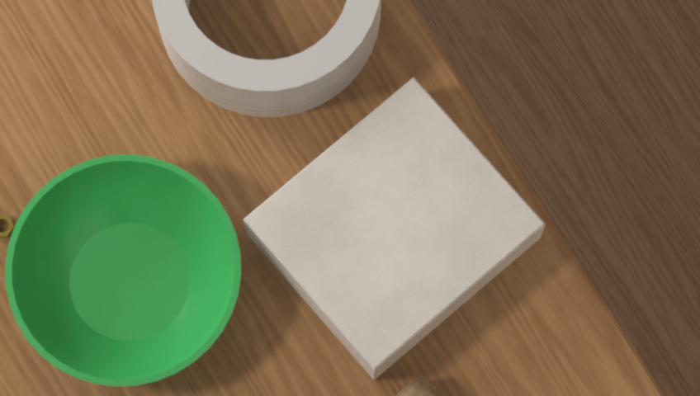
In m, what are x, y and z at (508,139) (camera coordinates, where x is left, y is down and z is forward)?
(-0.128, -0.047, 2.002)

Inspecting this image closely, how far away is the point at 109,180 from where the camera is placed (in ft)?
3.709

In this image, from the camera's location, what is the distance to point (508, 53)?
6.620ft

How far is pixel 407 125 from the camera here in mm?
1123

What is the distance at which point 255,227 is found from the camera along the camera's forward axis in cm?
111.4

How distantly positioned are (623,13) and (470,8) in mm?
125

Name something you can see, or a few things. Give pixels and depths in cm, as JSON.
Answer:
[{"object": "bowl", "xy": [123, 270], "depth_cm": 114.0}]

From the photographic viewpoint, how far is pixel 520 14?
2.025m

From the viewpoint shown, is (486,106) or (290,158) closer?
(290,158)

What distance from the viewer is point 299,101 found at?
44.85 inches

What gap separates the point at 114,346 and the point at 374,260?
0.413ft

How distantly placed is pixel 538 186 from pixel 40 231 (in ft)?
3.003

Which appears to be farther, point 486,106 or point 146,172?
point 486,106

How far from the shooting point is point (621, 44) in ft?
6.623

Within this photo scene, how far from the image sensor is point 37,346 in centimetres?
110.2

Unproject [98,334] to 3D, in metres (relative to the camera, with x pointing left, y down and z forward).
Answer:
(0.115, 0.062, 1.133)

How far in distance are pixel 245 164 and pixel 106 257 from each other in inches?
3.05
